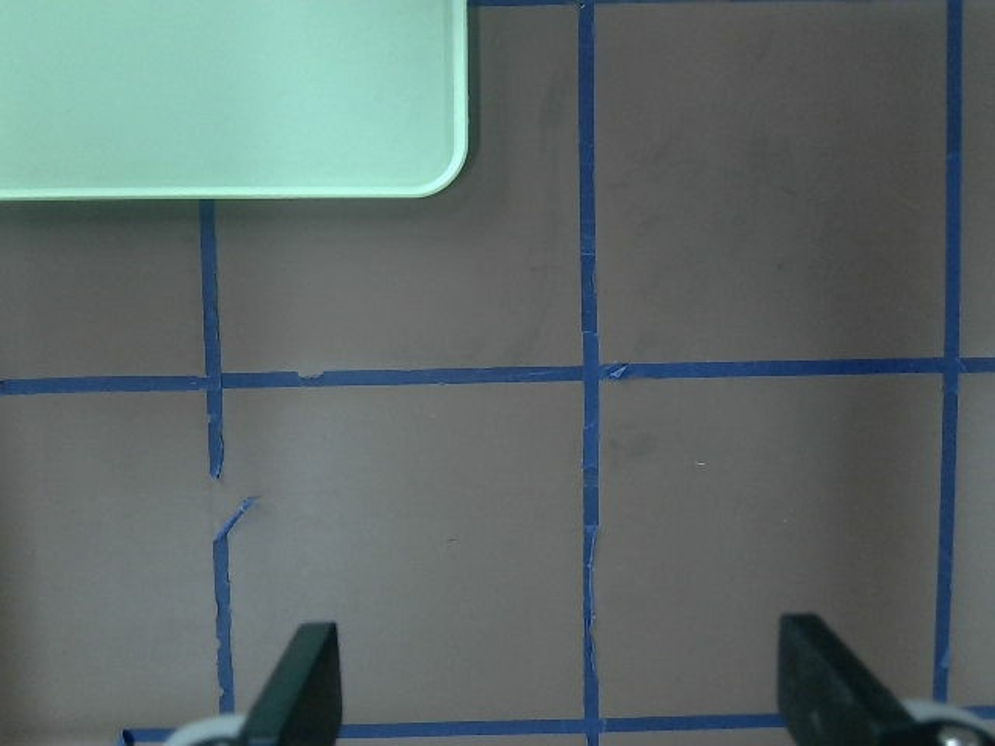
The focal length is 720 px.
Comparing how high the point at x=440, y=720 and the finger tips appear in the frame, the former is lower.
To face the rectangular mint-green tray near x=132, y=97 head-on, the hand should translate 9.6 inches to the left and 7.9 inches up.
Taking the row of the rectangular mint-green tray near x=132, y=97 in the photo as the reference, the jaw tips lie below it.
